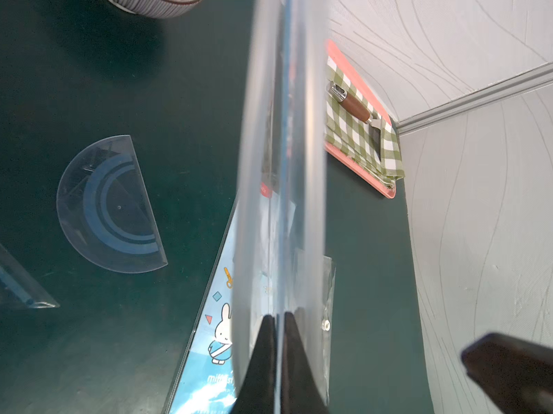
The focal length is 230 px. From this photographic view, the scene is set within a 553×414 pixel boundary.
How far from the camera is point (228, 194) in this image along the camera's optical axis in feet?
0.81

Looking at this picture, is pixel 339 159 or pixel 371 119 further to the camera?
pixel 371 119

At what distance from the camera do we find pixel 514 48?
0.47 metres

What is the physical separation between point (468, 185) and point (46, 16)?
2.604 feet

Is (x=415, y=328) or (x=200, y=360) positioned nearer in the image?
(x=200, y=360)

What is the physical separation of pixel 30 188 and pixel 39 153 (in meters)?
0.02

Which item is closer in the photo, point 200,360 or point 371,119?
point 200,360

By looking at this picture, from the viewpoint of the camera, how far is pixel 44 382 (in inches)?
5.53

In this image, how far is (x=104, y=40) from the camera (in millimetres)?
186

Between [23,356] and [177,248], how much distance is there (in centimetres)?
10.3

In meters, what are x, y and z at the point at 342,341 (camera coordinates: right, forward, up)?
(0.097, 0.347, -0.184)

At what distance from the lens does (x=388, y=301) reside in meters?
0.47

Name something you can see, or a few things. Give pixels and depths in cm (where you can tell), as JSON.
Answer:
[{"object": "protractor", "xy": [111, 204], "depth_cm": 17.5}, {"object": "case", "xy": [280, 143]}]

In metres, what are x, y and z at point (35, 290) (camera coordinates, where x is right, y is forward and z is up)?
(-0.148, 0.142, -0.048)

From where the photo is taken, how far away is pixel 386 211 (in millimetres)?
535

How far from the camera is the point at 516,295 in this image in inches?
20.14

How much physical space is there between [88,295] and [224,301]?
103mm

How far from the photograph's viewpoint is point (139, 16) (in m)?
0.21
